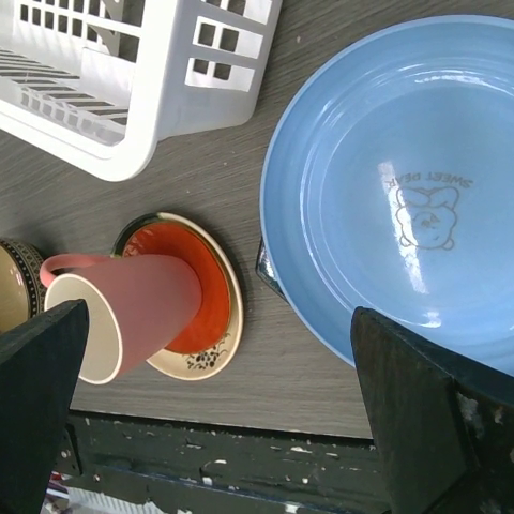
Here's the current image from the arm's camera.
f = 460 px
If the camera were rotated 180 degrees about its viewing axis, would the pink mug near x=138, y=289 appear to the right of the gripper?
yes

One statement says the pink mug is right of the image centre; another says it is left. Which should be rejected, the first or the second?
the first

Suppose the image is cut in two down the middle and only the right piece is saved. Is the part of the dish rack near x=94, y=75 in the saved piece?
no

